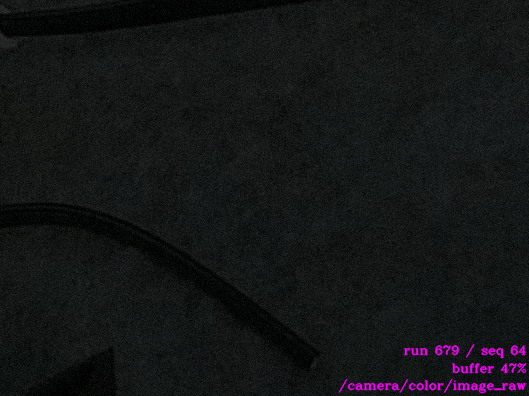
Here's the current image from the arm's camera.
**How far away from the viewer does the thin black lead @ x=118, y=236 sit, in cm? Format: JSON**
{"value_cm": 16.2}

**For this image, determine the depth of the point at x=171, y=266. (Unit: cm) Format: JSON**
{"value_cm": 15.9}

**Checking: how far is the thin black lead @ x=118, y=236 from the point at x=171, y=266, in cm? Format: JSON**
{"value_cm": 1.2}

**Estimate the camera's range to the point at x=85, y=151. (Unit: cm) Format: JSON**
{"value_cm": 17.0}

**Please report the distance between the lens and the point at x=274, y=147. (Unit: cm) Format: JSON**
{"value_cm": 16.1}

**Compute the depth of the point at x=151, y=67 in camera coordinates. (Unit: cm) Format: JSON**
{"value_cm": 17.1}

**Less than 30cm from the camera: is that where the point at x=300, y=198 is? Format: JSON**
{"value": true}

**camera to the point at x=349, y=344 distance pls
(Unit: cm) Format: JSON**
{"value_cm": 14.9}

